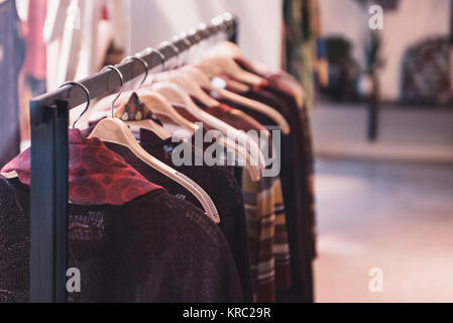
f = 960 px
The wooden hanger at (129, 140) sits 1.59 m from the camera.
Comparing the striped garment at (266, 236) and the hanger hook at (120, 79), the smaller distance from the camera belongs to the hanger hook.
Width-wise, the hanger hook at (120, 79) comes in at 0.04 m.
